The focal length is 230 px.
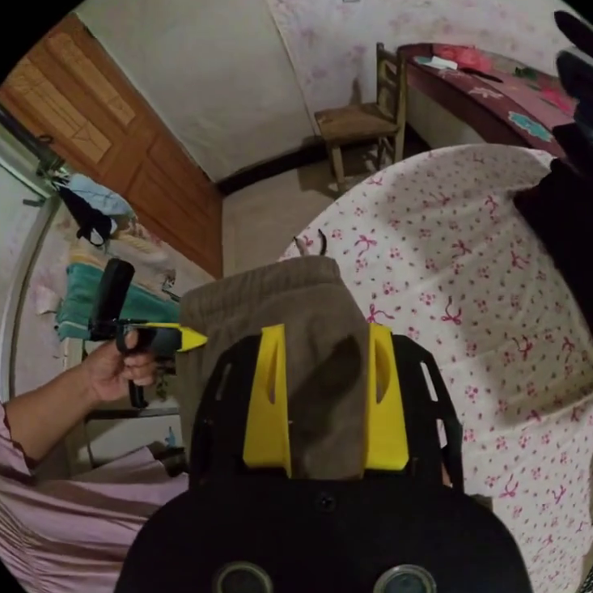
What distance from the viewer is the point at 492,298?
22.0 centimetres

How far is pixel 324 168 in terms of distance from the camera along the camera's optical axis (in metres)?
1.577

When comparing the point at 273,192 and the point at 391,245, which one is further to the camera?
the point at 273,192

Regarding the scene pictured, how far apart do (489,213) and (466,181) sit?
7.5 cm

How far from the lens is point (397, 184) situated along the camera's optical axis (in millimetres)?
324

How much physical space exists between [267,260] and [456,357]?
4.229 ft

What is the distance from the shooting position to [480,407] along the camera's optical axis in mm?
180

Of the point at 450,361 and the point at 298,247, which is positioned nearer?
the point at 450,361

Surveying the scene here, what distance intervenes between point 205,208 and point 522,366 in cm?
182.6

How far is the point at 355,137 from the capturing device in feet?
3.300

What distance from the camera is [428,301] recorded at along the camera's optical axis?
24.5 cm

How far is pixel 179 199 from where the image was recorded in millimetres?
1292

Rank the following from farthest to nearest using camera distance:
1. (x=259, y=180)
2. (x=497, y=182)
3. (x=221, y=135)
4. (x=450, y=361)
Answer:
(x=259, y=180), (x=221, y=135), (x=497, y=182), (x=450, y=361)

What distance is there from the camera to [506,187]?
0.266 meters

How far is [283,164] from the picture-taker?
5.416 feet

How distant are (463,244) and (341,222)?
0.177 meters

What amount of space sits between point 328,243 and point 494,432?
32.7 centimetres

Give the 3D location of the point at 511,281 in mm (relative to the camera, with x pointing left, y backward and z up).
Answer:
(-286, -218, 33)

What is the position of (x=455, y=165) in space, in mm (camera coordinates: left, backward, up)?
(-273, -311, 249)

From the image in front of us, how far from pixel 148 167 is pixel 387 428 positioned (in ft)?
5.003

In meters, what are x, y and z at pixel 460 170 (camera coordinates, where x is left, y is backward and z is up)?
(-0.279, -0.304, 0.237)

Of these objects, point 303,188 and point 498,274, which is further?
point 303,188

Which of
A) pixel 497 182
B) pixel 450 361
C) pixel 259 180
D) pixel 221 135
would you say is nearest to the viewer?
pixel 450 361
